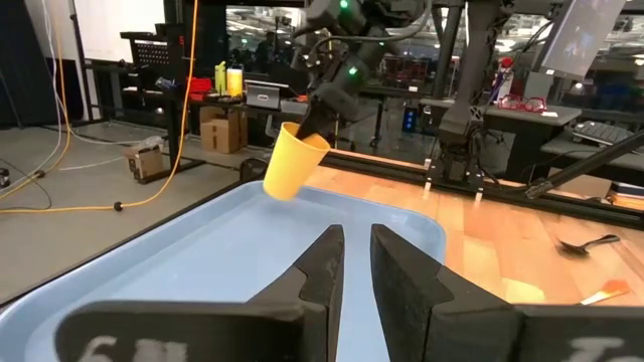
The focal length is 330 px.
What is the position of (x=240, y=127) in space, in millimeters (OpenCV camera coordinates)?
(-941, -632, 3657)

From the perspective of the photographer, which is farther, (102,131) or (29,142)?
(102,131)

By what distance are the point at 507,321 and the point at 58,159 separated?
388.2 cm

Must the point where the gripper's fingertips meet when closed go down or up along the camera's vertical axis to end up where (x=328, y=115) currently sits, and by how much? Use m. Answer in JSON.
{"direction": "up", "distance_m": 0.122}

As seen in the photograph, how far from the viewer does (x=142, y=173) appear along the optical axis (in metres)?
2.67

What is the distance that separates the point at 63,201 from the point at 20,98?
6.513 ft

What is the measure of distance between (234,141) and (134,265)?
3411 mm

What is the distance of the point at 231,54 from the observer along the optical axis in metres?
3.71

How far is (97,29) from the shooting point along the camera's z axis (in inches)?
137.68

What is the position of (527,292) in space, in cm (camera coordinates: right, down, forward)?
(26.0, 13.9, 41.4)

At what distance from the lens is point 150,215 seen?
224.3cm

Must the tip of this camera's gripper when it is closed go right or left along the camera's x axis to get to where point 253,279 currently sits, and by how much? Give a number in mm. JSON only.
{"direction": "left", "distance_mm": 94}

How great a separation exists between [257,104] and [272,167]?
198.6cm

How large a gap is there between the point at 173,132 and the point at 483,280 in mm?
2773

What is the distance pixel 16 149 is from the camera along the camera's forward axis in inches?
122.72

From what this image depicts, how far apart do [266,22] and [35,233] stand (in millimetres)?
2868

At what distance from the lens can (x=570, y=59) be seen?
1153 mm

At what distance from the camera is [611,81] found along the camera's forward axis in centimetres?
310.4

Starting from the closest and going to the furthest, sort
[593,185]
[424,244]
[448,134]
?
[424,244]
[448,134]
[593,185]

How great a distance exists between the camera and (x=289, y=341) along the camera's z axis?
3.7cm

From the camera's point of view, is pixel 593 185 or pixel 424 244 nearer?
pixel 424 244

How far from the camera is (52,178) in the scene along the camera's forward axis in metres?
2.63

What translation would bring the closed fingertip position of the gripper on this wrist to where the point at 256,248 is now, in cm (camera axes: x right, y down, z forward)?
(-10.3, 7.0, 33.2)

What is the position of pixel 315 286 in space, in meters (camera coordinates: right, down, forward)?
(-0.002, 0.021, 0.066)

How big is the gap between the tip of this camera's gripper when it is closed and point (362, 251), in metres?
0.36

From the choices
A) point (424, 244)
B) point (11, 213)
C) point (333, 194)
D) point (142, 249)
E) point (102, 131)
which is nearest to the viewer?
point (142, 249)

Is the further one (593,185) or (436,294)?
(593,185)
